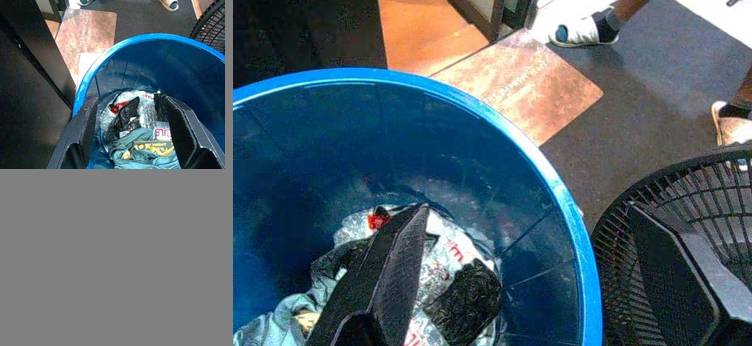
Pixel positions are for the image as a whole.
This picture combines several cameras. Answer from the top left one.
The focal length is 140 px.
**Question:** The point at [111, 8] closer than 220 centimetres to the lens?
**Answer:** Yes.

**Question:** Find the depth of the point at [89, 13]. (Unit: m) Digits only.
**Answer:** 1.030

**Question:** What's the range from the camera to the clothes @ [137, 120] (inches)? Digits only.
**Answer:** 15.1

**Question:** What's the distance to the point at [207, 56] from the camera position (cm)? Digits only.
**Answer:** 27.5

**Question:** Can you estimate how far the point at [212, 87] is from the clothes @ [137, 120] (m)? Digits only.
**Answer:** 0.190

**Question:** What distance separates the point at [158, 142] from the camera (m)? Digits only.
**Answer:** 0.348

